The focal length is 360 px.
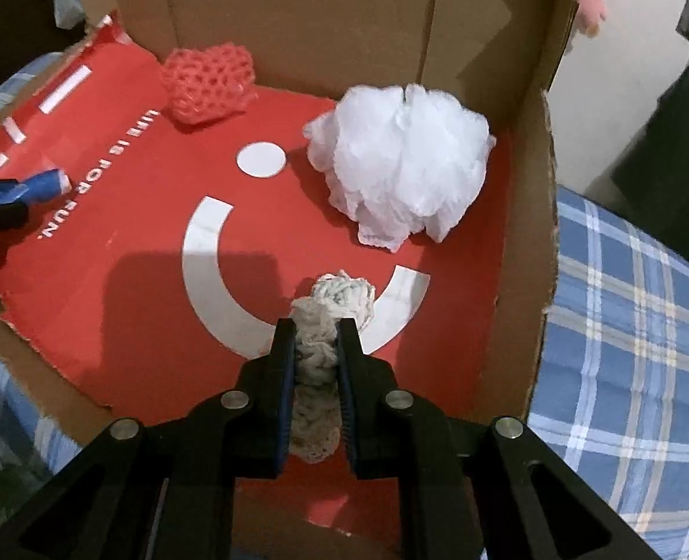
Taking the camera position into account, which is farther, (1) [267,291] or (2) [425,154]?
(1) [267,291]

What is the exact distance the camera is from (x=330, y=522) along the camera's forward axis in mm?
127

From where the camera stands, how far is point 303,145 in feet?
0.739

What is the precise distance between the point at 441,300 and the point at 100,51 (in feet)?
1.123

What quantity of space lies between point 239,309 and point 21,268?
0.535 ft

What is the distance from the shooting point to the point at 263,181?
209mm

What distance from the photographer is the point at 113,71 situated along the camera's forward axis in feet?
0.747

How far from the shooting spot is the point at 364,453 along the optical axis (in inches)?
2.59

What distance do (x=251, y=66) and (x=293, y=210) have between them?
11.9 centimetres

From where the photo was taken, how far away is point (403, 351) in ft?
0.550

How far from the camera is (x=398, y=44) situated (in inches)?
7.50

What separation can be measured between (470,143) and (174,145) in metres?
0.196

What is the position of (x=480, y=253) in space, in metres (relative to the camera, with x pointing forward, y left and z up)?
(0.175, -0.070, 0.012)

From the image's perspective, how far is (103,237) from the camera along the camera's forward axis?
0.599 ft

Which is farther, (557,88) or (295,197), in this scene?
(557,88)

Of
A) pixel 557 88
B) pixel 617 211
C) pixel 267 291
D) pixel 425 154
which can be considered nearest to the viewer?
pixel 425 154

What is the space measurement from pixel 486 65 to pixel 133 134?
0.855 ft

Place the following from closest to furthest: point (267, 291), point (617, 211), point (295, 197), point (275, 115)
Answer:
point (267, 291), point (295, 197), point (275, 115), point (617, 211)

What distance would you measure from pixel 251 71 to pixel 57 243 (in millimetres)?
183

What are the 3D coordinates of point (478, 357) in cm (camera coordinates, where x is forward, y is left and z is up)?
(14.3, -5.7, -3.4)

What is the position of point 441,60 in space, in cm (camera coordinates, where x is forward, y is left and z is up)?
(18.9, -6.5, 13.6)

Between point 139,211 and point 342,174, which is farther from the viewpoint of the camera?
point 139,211

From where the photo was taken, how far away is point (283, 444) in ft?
0.225
